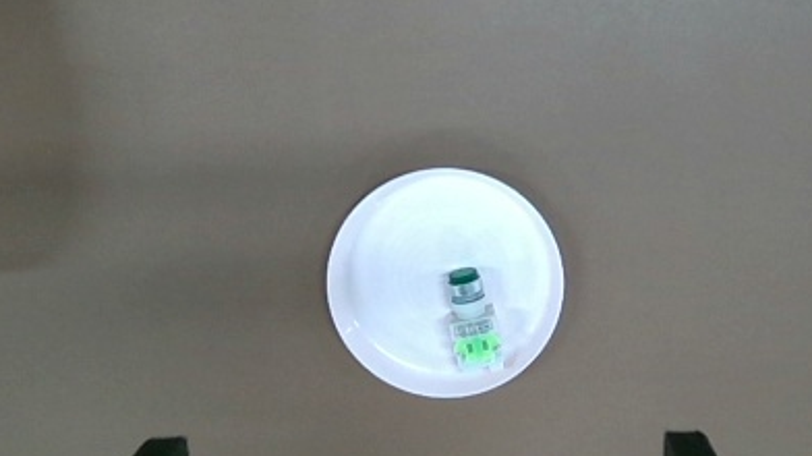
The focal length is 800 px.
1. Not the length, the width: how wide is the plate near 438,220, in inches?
About 7.2 inches
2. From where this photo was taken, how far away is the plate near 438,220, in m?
About 0.631 meters
